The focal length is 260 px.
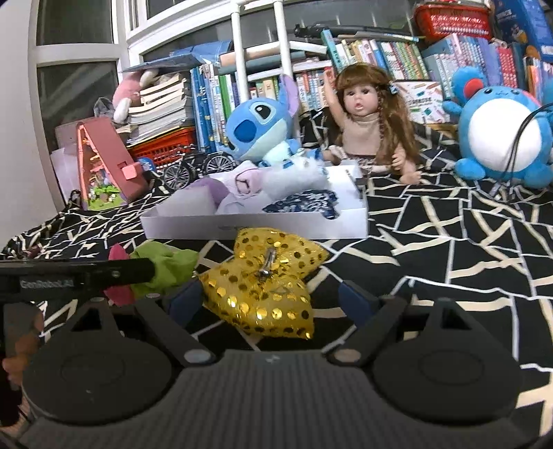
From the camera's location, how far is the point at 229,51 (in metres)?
0.548

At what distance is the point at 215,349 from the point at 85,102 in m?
0.926

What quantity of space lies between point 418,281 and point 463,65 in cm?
57.2

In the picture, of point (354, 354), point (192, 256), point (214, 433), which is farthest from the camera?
point (192, 256)

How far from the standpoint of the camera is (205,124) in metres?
0.606

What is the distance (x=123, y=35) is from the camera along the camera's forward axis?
70.2cm

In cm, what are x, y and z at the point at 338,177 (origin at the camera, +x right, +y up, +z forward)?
(11.5, 7.7, 44.3)

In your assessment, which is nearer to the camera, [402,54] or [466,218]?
[466,218]

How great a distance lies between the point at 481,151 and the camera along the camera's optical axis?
32.6 centimetres

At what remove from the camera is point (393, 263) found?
0.712ft

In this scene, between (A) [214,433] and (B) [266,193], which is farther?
(B) [266,193]

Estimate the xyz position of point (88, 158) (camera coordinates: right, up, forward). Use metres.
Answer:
(-0.492, 0.169, 0.545)

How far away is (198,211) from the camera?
32.6 centimetres

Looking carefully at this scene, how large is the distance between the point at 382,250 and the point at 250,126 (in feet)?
1.131

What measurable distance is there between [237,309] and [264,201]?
0.209 metres

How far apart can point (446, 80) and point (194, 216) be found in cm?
59.8

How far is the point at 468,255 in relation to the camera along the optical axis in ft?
0.646

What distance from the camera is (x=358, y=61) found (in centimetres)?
51.3

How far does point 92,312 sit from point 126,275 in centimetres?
8.6

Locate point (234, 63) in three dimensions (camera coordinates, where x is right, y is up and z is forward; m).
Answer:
(-0.097, 0.396, 0.553)

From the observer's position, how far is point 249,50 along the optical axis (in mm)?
540

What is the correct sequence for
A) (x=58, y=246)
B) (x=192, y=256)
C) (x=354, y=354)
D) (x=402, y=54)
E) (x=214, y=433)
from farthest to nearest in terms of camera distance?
(x=402, y=54) > (x=58, y=246) > (x=192, y=256) > (x=354, y=354) > (x=214, y=433)

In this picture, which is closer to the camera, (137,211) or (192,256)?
(192,256)
